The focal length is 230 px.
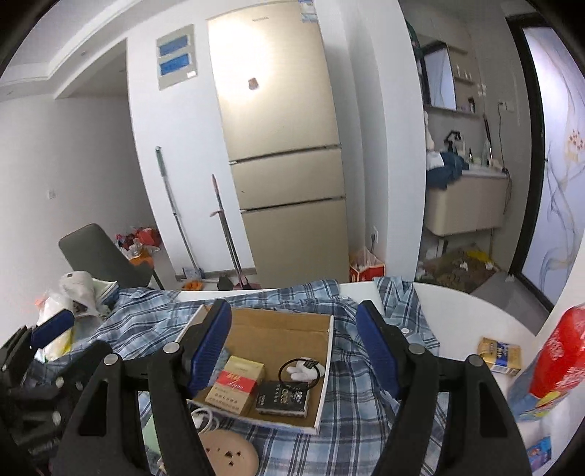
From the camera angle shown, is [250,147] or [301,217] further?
[301,217]

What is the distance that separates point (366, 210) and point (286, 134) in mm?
919

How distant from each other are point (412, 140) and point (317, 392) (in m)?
1.192

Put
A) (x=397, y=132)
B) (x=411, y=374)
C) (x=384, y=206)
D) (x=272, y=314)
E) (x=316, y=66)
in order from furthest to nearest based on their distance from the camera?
(x=384, y=206) → (x=397, y=132) → (x=316, y=66) → (x=272, y=314) → (x=411, y=374)

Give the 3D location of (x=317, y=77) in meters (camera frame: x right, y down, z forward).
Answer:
(0.117, -0.740, 0.794)

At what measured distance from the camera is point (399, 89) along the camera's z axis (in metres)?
0.846

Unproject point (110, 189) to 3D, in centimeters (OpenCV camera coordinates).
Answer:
(-240.6, -73.5, 219.6)

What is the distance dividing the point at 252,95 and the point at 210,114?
656 millimetres

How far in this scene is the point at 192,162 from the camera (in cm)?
146.3

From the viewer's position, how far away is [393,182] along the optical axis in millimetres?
1084

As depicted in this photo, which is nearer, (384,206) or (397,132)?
(397,132)

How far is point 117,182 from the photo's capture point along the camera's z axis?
2312 millimetres

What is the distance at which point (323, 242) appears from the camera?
3.822 feet

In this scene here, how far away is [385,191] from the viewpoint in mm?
1163

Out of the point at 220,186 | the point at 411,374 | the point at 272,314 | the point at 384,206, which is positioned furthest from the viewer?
the point at 220,186

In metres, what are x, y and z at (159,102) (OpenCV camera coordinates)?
(-0.998, -1.071, 1.230)

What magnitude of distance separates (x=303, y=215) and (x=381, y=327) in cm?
103.1

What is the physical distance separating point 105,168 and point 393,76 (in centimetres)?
322.4

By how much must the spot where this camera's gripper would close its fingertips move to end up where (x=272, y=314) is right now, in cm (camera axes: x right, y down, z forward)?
(-3.3, 8.0, 23.4)

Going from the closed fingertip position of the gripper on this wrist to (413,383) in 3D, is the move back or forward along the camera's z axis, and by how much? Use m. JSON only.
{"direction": "back", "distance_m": 0.075}

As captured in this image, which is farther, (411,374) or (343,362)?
(343,362)

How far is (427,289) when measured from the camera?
0.399 meters

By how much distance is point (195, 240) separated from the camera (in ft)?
5.772

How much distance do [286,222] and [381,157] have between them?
25.38 inches

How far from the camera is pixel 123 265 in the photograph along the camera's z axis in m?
0.970

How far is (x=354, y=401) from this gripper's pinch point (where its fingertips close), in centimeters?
21.8

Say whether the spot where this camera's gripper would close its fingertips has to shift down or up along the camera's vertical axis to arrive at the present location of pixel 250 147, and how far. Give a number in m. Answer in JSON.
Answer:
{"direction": "up", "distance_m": 0.483}
